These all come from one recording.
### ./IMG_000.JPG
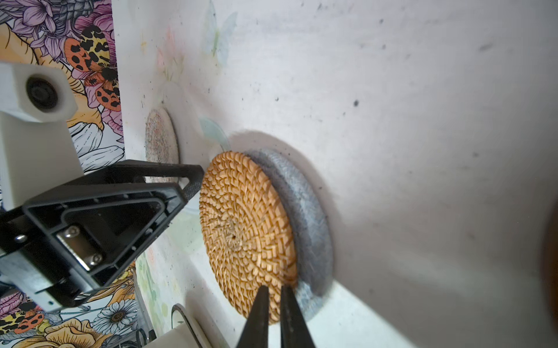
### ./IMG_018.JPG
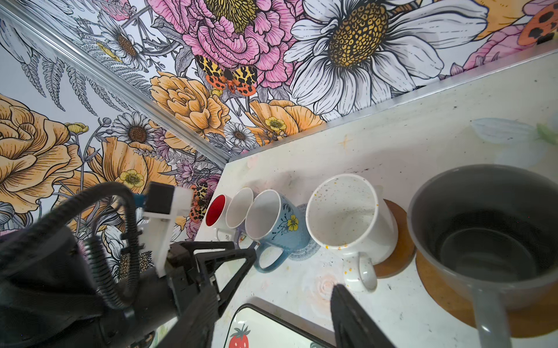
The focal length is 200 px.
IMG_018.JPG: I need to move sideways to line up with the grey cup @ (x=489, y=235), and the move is 8.8 inches to the right.
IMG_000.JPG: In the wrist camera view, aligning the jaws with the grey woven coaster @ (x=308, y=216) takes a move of 0.7 inches to the right and 1.2 inches up.
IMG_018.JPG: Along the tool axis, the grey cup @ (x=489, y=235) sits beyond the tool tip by 3.6 inches.
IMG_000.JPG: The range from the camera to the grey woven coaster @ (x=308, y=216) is 3.8 inches.
